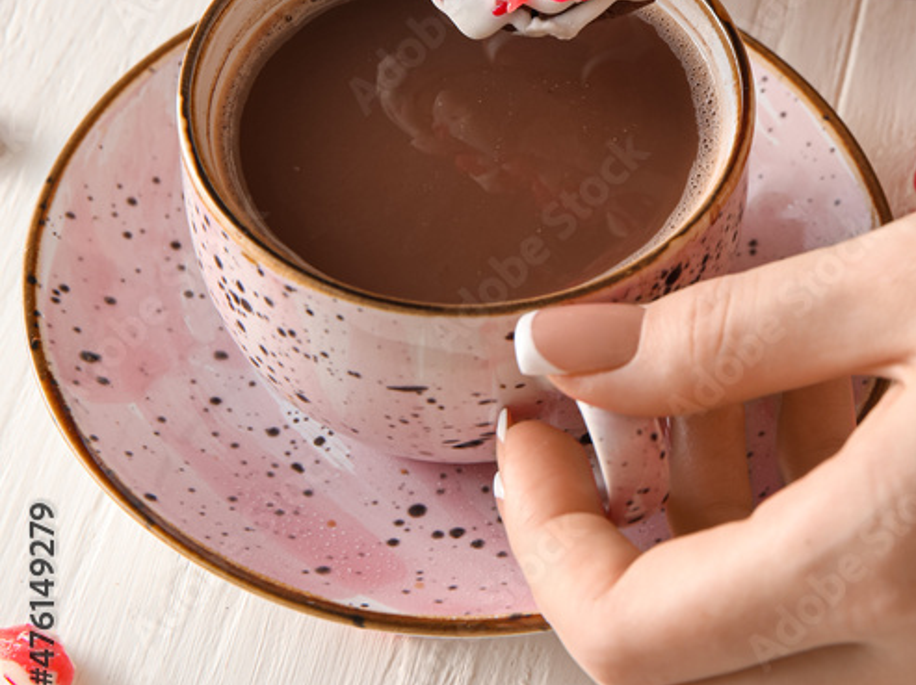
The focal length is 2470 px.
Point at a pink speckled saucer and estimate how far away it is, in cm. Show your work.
Location: (279, 455)
Endpoints: (56, 403), (881, 218)
Size in pixels = √((881 − 56)² + (403 − 218)²) = 845 px
Physical size ≈ 13.8 cm
Distance from the camera = focal length × physical size ÷ size in pixels = 2470 × 13.8 ÷ 845 = 40.3 cm
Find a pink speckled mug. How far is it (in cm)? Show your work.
Location: (413, 340)
Endpoints: (179, 117), (664, 429)
Size in pixels = √((664 − 179)² + (429 − 117)²) = 577 px
Physical size ≈ 8.8 cm
Distance from the camera = focal length × physical size ÷ size in pixels = 2470 × 8.8 ÷ 577 = 37.7 cm
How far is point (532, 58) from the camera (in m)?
0.420
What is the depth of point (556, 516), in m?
0.366
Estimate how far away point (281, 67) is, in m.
0.415
